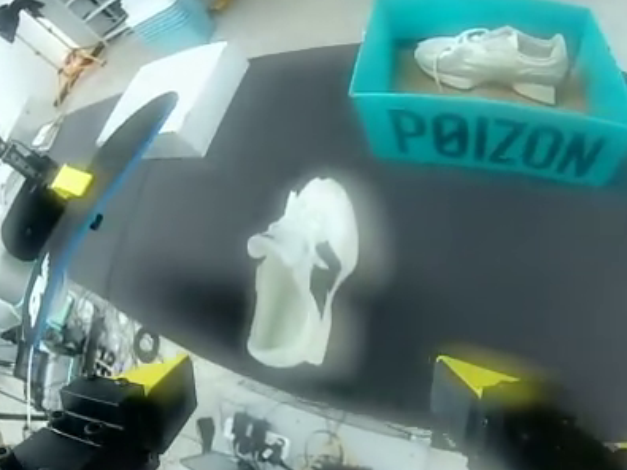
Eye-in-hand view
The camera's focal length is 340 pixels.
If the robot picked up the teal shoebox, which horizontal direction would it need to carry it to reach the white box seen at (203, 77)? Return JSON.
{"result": "left"}
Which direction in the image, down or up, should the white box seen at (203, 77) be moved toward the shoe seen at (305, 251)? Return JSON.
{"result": "down"}
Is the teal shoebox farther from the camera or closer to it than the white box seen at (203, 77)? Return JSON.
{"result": "closer"}
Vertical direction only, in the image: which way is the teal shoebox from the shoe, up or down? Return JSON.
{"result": "up"}
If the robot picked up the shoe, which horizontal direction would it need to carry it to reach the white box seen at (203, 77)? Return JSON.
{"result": "left"}
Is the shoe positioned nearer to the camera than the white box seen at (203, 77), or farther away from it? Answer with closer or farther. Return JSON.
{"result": "closer"}
